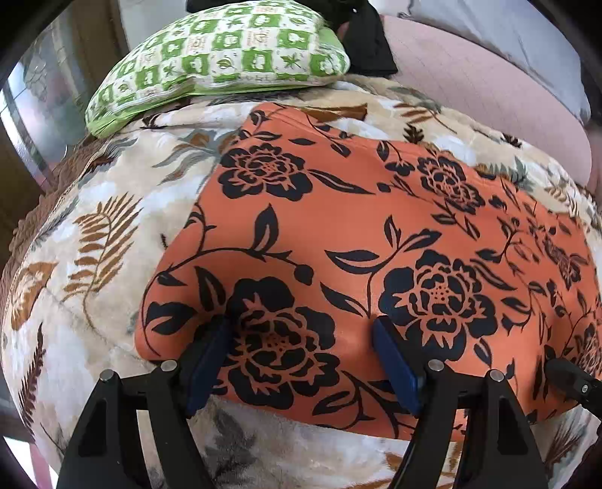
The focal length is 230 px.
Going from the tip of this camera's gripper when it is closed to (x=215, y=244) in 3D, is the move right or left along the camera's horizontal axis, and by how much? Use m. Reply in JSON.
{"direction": "left", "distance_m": 0.044}

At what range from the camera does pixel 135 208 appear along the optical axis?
0.191 meters

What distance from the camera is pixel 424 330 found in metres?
0.101

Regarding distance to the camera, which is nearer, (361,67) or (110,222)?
(110,222)

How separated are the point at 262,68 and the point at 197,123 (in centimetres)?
12.0

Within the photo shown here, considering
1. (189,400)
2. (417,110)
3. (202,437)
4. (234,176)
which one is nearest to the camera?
(189,400)

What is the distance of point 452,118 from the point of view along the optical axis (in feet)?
0.929

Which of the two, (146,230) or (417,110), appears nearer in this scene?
(146,230)

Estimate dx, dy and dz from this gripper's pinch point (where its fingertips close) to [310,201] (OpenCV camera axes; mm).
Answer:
(7, -70, 9)

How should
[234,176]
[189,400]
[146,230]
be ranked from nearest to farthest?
[189,400], [234,176], [146,230]

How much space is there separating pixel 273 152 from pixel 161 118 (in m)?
0.269

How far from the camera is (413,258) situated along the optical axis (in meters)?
0.124

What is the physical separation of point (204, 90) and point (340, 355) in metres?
0.394

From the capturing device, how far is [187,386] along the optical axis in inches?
2.47

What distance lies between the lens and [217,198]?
5.24 inches

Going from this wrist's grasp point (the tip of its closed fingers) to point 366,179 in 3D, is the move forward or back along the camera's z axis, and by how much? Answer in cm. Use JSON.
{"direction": "forward", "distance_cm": 3.0}

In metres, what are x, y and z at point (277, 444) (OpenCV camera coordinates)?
(-0.012, 0.102, 0.096)

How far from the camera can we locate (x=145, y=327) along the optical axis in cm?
9.6

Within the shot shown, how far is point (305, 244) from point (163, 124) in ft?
1.103

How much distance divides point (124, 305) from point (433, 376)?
194 mm

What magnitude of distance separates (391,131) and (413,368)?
10.64 inches

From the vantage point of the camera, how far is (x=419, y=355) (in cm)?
7.5

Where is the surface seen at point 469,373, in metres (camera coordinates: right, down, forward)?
(0.088, 0.060, 0.085)

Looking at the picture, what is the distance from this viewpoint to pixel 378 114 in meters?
0.281

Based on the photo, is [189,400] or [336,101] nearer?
[189,400]

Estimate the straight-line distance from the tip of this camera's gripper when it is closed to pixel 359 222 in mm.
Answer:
67

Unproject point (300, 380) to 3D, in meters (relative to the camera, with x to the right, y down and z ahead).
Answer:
(0.000, 0.055, 0.093)
